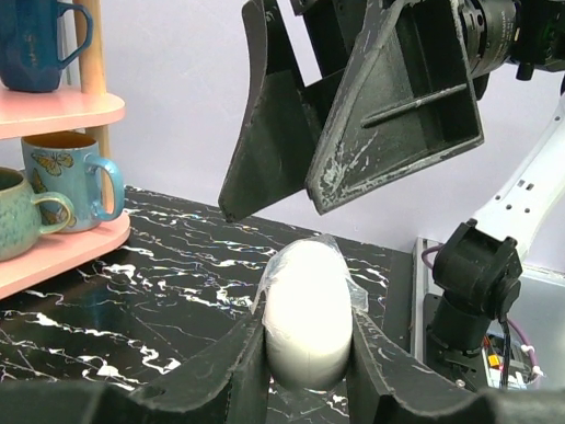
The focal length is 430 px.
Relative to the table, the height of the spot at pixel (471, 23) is 13.2 inches.
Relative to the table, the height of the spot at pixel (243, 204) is 9.4 inches.
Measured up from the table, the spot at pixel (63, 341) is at 0.0 inches.
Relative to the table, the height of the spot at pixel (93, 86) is 8.1 inches.
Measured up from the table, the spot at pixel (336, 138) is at 11.3 inches.
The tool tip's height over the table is 9.1 inches.
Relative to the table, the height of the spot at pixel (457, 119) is 11.7 inches.
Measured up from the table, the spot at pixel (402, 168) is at 10.9 inches.
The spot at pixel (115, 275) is 0.0 inches above the table.
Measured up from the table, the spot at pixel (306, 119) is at 10.8 inches.
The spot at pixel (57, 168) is 4.8 inches above the table.
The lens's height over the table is 12.6 inches.
